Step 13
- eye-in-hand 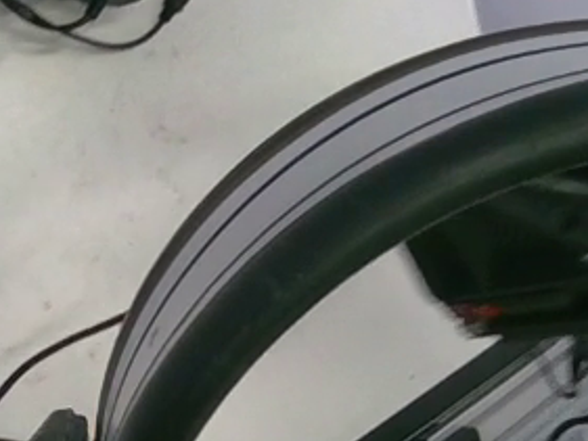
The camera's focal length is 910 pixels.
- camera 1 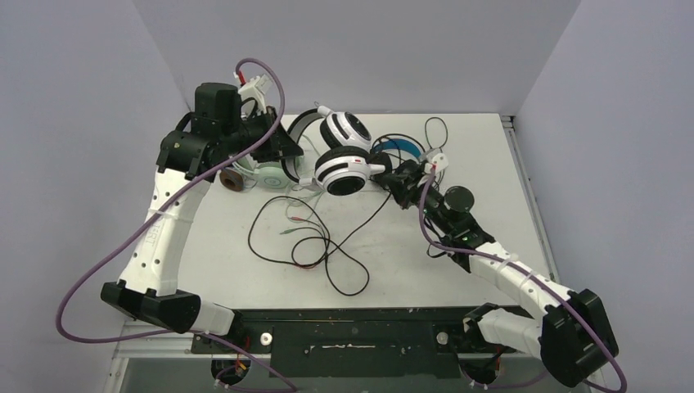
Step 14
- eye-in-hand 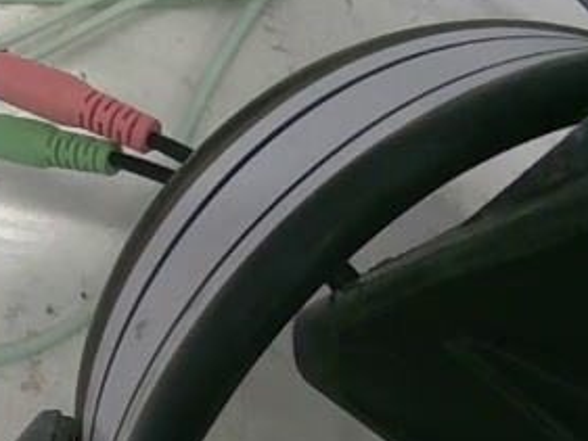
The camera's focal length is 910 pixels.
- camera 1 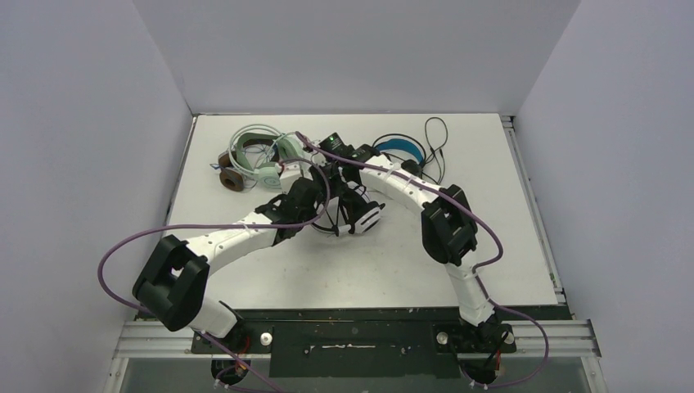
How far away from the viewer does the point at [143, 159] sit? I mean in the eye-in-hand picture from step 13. Roughly 58.2 centimeters.
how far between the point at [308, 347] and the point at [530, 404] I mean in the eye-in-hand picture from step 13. Around 28.5 centimeters, point to point.
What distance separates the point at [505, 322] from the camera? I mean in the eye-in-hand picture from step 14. Approximately 9.4 centimeters.
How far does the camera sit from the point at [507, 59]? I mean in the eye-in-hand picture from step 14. Maybe 11.9 centimeters.
